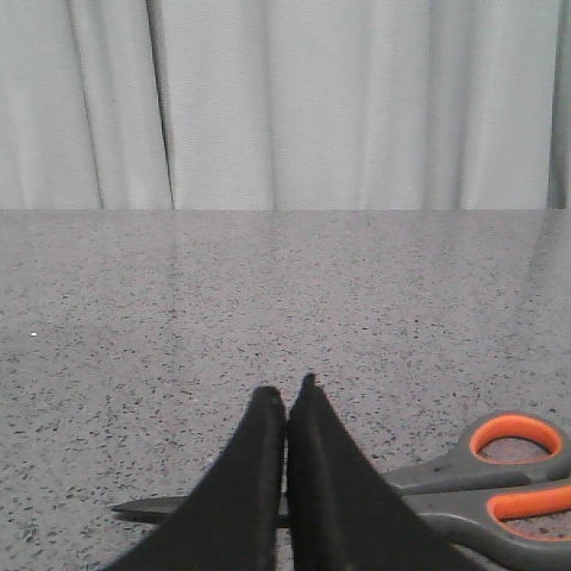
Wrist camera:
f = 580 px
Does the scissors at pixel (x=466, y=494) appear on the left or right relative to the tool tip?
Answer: right
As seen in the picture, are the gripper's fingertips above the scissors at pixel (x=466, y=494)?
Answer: yes
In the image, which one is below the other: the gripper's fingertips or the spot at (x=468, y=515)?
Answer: the spot at (x=468, y=515)
